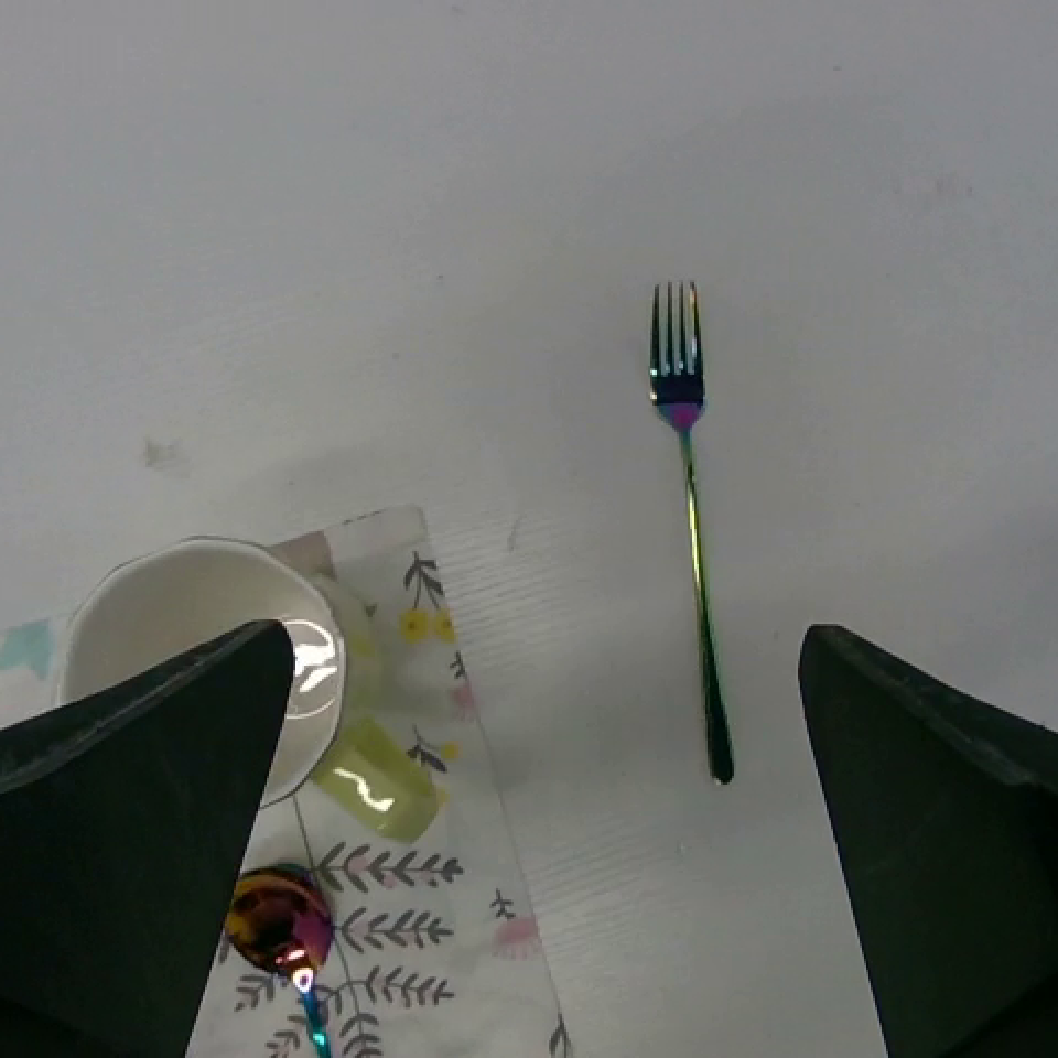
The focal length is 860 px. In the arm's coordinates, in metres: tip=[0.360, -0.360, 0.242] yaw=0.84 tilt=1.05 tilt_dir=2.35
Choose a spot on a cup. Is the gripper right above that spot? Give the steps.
Cup: pixel (162, 605)
Going straight down, the gripper lands at: (511, 665)
Error right in the picture ≈ -0.108 m
Error up in the picture ≈ 0.015 m
Picture right, in the arm's axes = (cos(yaw), sin(yaw)) = (cos(0.84), sin(0.84)) = (0.667, 0.745)
Picture up, in the arm's axes = (-sin(yaw), cos(yaw)) = (-0.745, 0.667)
Move = error right × picture right + error up × picture up = -0.108 × (0.667, 0.745) + 0.015 × (-0.745, 0.667) = (-0.083, -0.070) m
New position = tip + move = (0.360, -0.360) + (-0.083, -0.070) = (0.277, -0.430) m
Length of the move = √((-0.083)² + (-0.070)²) = 0.109 m
Lined up (within 0.02 m)? 0.109 ≥ 0.02, so no
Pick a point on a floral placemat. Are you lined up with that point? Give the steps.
Floral placemat: pixel (437, 968)
Going straight down, the gripper lands at: (511, 665)
Error right in the picture ≈ -0.028 m
Error up in the picture ≈ -0.120 m
Picture right, in the arm's axes = (cos(yaw), sin(yaw)) = (cos(0.84), sin(0.84)) = (0.667, 0.745)
Picture up, in the arm's axes = (-sin(yaw), cos(yaw)) = (-0.745, 0.667)
Move = error right × picture right + error up × picture up = -0.028 × (0.667, 0.745) + (-0.120) × (-0.745, 0.667) = (0.071, -0.101) m
New position = tip + move = (0.360, -0.360) + (0.071, -0.101) = (0.431, -0.461) m
Length of the move = √(0.071² + (-0.101)²) = 0.123 m
Lined up (within 0.02 m)? 0.123 ≥ 0.02, so no
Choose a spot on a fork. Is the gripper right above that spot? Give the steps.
Fork: pixel (677, 351)
Going straight down, the gripper lands at: (511, 665)
Error right in the picture ≈ 0.072 m
Error up in the picture ≈ 0.138 m
Picture right, in the arm's axes = (cos(yaw), sin(yaw)) = (cos(0.84), sin(0.84)) = (0.667, 0.745)
Picture up, in the arm's axes = (-sin(yaw), cos(yaw)) = (-0.745, 0.667)
Move = error right × picture right + error up × picture up = 0.072 × (0.667, 0.745) + 0.138 × (-0.745, 0.667) = (-0.055, 0.146) m
New position = tip + move = (0.360, -0.360) + (-0.055, 0.146) = (0.305, -0.214) m
Length of the move = √((-0.055)² + 0.146²) = 0.156 m
Lined up (within 0.02 m)? 0.156 ≥ 0.02, so no
